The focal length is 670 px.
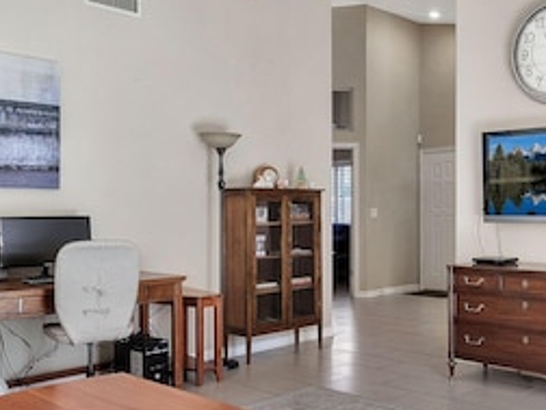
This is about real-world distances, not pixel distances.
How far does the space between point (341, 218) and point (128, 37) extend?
5.61 meters

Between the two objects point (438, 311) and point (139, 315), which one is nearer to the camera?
point (139, 315)

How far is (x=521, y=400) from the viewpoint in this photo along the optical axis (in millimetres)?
3988

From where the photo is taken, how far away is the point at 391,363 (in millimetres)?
5162

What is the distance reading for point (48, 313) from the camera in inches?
166

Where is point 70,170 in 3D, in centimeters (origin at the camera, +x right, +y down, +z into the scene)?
(-126, -22, 481)

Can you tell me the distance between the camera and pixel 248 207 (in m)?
5.46

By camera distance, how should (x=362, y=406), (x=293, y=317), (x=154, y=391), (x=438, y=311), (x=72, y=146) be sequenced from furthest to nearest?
1. (x=438, y=311)
2. (x=293, y=317)
3. (x=72, y=146)
4. (x=362, y=406)
5. (x=154, y=391)

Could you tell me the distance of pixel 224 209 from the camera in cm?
557

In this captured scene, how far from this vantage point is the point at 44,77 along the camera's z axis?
4.68 m

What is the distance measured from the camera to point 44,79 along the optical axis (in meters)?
4.68

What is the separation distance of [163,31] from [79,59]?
2.24 feet

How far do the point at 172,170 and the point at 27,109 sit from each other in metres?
1.06

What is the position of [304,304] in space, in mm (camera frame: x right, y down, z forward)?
(298, 873, 5935)

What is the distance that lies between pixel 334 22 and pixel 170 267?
16.4 ft

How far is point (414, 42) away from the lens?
9335 mm

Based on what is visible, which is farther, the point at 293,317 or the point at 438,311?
the point at 438,311

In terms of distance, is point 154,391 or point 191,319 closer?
point 154,391

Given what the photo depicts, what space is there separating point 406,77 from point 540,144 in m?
4.99

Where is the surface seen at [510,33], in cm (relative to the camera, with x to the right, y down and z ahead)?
(170, -124, 464)

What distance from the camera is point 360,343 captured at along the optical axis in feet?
19.5

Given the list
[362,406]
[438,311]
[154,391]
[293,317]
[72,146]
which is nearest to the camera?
[154,391]

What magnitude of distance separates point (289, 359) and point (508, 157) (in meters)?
2.37
